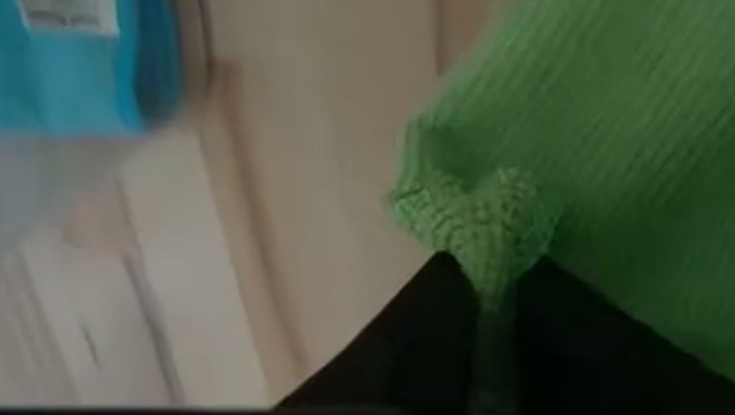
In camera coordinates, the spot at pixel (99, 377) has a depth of 332 mm.
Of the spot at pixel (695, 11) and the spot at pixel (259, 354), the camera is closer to the spot at pixel (695, 11).
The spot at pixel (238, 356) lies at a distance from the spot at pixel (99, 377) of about 84 mm.
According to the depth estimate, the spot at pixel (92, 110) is 218 mm from the camera.
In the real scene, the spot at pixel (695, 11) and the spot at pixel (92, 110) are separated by 174 mm, point to point.
